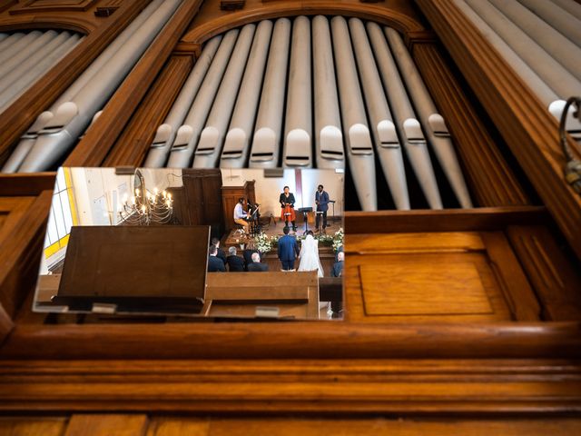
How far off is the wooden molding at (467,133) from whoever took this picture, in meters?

Roughly 2.199 meters from the viewpoint.

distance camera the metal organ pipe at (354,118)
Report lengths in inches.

Maybe 93.6 inches.

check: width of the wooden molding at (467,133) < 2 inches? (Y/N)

N.

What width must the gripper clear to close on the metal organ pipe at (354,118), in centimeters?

10.0 centimeters

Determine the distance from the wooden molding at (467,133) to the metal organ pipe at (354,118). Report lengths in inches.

roughly 19.6 inches

